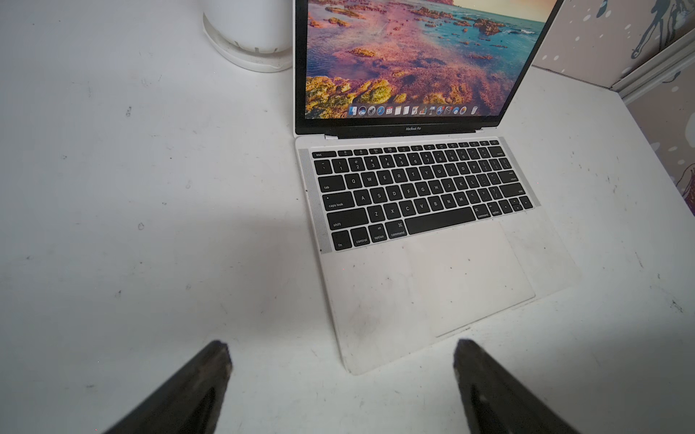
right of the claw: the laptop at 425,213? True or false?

true

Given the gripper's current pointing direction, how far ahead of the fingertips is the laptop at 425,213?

7.0 in

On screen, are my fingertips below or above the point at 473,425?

above

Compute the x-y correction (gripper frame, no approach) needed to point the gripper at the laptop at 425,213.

right by 3.6 in, down by 1.4 in

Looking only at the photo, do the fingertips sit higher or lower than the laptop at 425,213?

lower

